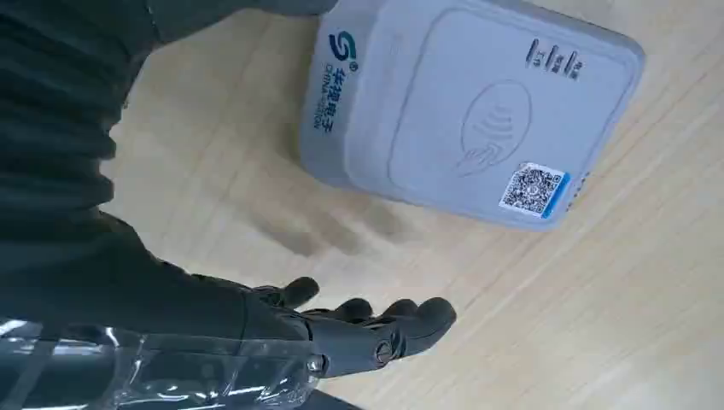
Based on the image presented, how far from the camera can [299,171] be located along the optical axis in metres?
0.18

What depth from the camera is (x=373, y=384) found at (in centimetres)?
25.0

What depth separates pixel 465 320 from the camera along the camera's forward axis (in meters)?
0.23

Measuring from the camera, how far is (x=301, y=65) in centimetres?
15.1

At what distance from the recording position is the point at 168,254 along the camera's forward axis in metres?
0.20

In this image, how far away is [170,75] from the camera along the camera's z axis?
5.76 inches

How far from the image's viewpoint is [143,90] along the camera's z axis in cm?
15.0

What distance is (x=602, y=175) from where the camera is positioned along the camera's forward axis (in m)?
0.18

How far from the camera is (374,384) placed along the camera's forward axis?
0.25 metres
